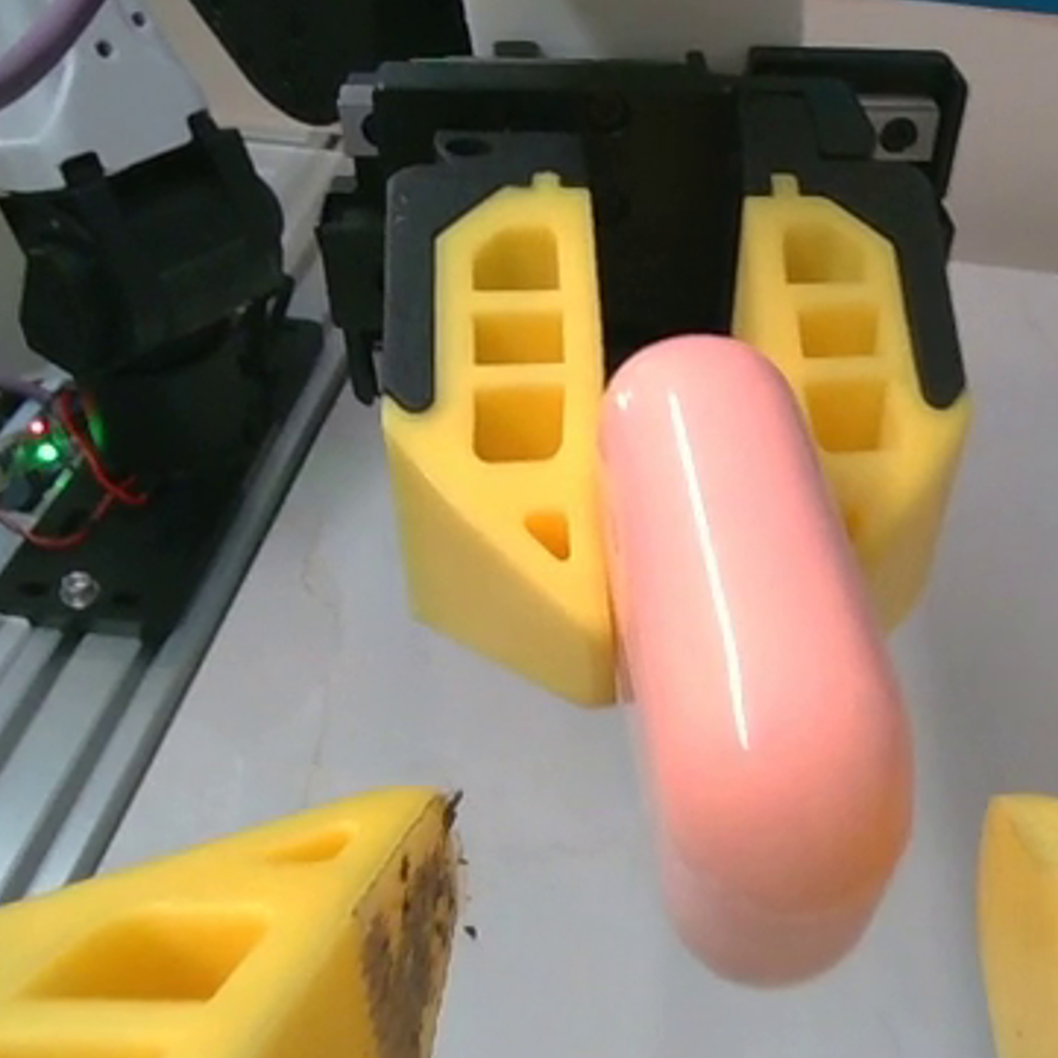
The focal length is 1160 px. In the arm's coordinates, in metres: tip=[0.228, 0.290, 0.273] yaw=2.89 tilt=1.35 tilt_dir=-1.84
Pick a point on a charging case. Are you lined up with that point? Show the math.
Charging case: pixel (751, 669)
Spot straight below the gripper: (717, 845)
Offset right in the image ~ 0.002 m
Offset up in the image ~ 0.010 m
Image right, in the arm's axes = (cos(yaw), sin(yaw)) = (cos(2.89), sin(2.89)) = (-0.969, 0.249)
Image up, in the arm's axes = (-sin(yaw), cos(yaw)) = (-0.249, -0.969)
Move = offset right * image right + offset up * image up = 0.002 * (-0.969, 0.249) + 0.010 * (-0.249, -0.969) = (-0.004, -0.009) m
Target = tip + move = (0.228, 0.290) + (-0.004, -0.009) = (0.224, 0.281) m
Length of the move = sqrt((-0.004)**2 + (-0.009)**2) = 0.010 m
Lined up (within 0.02 m)? 0.010 < 0.02, so yes
